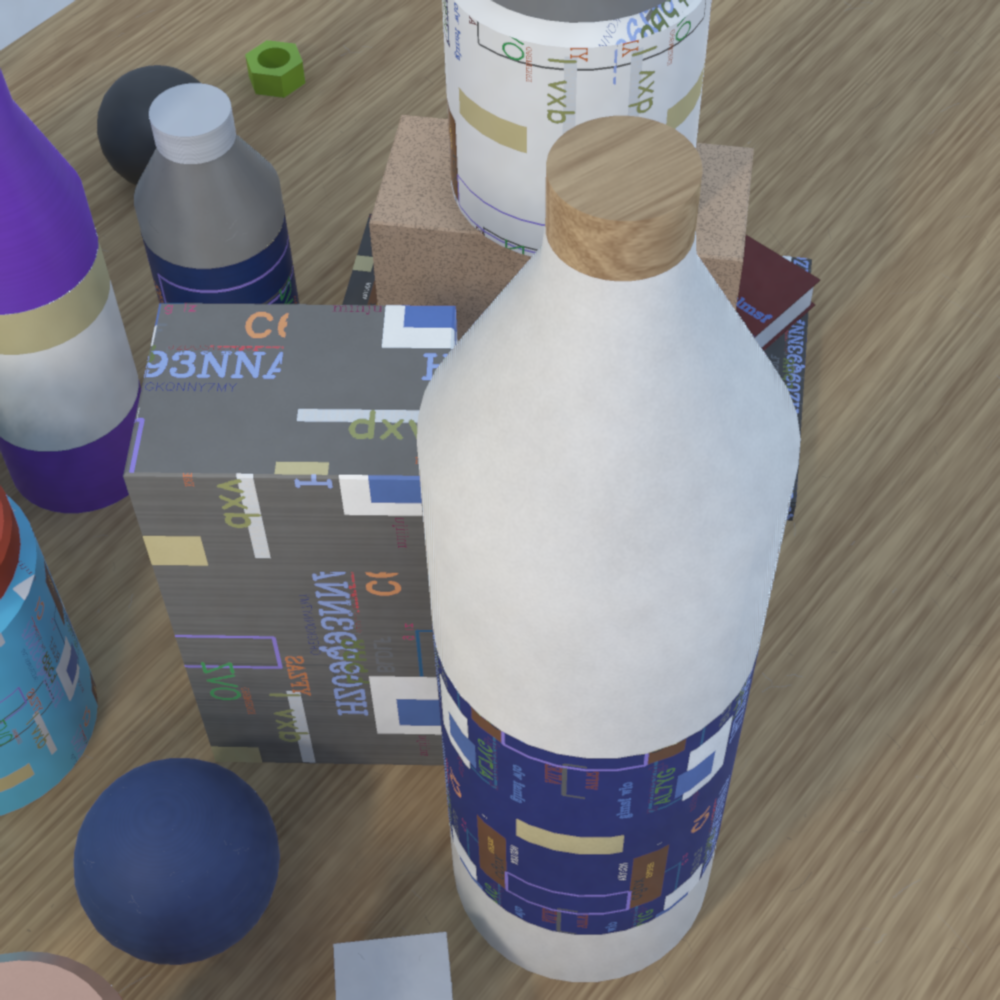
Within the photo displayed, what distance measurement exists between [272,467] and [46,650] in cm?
13.2

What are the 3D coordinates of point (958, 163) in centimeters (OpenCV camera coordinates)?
(21.7, -15.9, 76.9)

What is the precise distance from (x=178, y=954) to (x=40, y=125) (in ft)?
1.48

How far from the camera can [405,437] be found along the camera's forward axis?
0.46 meters

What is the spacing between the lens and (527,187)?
1.828 feet

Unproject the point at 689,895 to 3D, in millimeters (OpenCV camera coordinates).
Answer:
(60, 125, 513)

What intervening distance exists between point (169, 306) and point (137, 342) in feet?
0.75

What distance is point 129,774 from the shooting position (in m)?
0.52

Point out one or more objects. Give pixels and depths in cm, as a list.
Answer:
- box (294, 524): 46.6 cm
- bottle (211, 207): 60.8 cm

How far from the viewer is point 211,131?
0.59 metres

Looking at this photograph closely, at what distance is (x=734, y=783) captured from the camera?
1.890ft

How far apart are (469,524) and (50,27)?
23.27 inches

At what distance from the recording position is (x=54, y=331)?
57.3cm

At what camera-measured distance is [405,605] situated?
19.61 inches

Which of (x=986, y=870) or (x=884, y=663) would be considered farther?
(x=884, y=663)

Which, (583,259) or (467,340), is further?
(467,340)

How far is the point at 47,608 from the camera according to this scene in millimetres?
529
